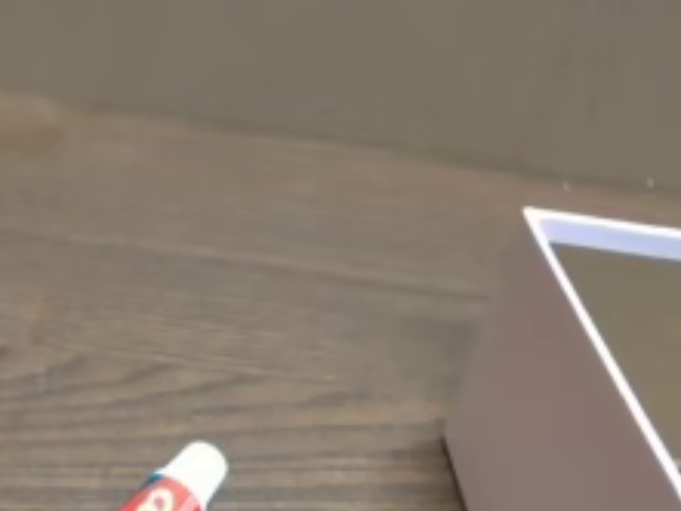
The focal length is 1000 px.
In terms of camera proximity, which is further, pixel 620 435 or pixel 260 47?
pixel 260 47

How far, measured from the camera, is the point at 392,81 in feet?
1.979

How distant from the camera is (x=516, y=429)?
0.322 m

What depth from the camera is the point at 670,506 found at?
230 mm

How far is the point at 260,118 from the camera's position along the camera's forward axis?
60.6 centimetres

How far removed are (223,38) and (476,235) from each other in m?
0.184

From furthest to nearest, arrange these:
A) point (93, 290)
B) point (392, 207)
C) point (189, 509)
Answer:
point (392, 207) → point (93, 290) → point (189, 509)

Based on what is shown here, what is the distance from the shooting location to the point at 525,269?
0.332 meters

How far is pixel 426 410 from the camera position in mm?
409

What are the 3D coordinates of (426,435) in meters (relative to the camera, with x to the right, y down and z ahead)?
(0.033, 0.071, 0.395)

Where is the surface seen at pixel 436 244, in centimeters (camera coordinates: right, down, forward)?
(4.9, -0.6, 53.4)

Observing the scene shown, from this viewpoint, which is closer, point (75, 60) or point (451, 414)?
point (451, 414)

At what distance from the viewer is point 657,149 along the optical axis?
0.647m

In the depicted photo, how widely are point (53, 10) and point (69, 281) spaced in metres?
0.203

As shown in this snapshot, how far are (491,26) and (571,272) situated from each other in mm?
280

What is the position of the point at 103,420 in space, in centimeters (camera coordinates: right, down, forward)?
(-8.7, 6.0, 35.9)

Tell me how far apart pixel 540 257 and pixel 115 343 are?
176 millimetres

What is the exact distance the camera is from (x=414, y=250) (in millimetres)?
525

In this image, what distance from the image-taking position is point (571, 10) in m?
0.592

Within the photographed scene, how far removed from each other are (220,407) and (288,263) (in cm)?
11.9

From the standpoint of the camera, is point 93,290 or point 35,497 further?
point 93,290

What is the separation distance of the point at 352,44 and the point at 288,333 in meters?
0.222

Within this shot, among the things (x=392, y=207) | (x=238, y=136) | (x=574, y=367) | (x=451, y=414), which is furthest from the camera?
(x=238, y=136)
